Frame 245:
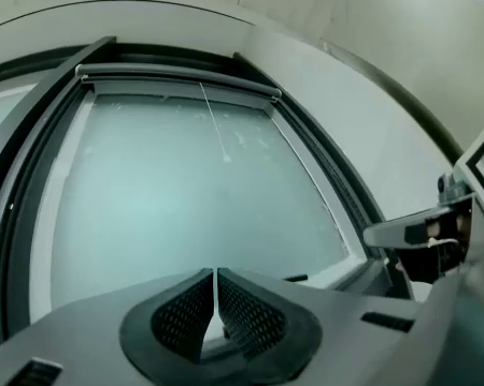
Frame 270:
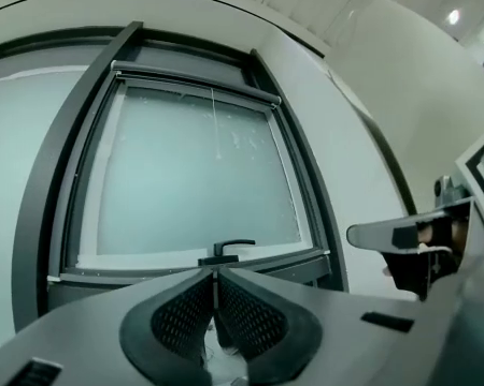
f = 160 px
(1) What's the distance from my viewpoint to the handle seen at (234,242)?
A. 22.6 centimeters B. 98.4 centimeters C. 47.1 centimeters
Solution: C
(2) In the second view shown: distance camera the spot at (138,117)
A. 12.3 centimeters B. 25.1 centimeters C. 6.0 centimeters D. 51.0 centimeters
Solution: D
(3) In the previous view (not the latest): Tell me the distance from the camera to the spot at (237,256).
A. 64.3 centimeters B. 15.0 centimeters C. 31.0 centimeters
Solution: C
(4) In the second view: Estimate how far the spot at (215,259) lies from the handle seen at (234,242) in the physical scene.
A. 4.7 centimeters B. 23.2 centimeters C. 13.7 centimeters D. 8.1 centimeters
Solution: D
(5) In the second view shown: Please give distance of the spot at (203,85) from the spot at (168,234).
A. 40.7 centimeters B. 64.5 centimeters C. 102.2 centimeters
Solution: B
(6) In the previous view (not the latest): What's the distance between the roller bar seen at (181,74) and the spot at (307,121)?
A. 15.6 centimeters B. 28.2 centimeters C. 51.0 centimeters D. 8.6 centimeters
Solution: C
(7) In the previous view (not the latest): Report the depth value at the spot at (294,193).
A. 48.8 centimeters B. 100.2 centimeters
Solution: A
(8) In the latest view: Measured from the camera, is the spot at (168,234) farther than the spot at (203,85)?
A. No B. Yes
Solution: A
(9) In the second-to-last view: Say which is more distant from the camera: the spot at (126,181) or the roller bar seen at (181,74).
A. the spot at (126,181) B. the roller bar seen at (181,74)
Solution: B
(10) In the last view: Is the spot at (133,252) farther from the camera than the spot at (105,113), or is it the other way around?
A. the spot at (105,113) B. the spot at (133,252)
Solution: A
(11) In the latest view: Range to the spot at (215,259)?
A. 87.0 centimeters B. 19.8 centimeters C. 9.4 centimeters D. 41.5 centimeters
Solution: D
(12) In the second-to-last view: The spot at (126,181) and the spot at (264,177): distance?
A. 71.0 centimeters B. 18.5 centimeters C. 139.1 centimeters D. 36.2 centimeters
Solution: D
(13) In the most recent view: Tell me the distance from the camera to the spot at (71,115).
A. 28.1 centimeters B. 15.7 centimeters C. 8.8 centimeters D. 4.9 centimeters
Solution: A
